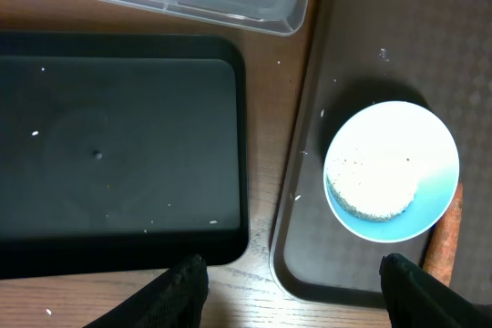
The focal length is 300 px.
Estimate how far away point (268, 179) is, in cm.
28.7
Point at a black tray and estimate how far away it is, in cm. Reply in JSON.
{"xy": [128, 97], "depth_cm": 25.9}
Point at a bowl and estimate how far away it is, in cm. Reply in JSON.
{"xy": [394, 130], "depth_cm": 27.9}
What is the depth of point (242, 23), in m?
0.262
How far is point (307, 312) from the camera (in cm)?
31.0
